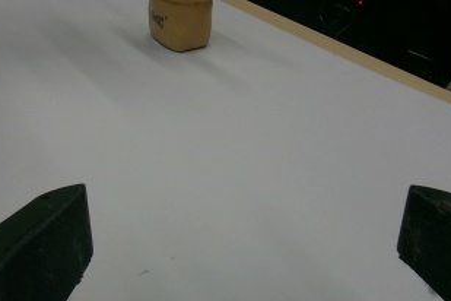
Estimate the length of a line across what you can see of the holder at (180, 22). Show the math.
Physical size ≈ 7.6 cm
Edge pixels: (149, 26), (210, 26)
Size in the image = 210 - 149 = 61 px
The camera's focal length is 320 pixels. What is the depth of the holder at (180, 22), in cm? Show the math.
Distance = focal length · physical size / size in the image = 320 · 7.6 / 61 = 39.9 cm
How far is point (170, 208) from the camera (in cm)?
21.9
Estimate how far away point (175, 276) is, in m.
0.183
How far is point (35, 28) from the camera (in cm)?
40.5
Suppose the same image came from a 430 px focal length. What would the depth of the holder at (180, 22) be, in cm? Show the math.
Distance = focal length · physical size / size in the image = 430 · 7.6 / 61 = 53.6 cm
